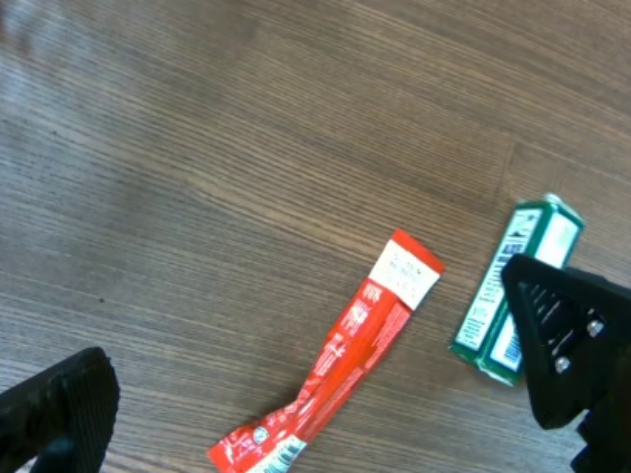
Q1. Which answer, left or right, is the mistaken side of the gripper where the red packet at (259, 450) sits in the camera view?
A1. Right

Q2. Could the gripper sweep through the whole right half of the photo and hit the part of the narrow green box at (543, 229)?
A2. Yes

